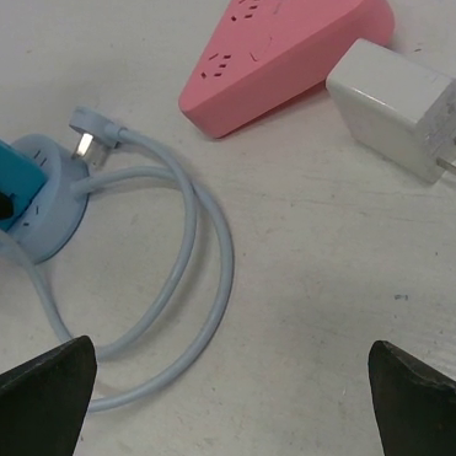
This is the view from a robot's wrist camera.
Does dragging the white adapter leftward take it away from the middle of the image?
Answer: no
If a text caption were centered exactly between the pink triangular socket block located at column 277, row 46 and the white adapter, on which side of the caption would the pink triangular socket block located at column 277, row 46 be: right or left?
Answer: left
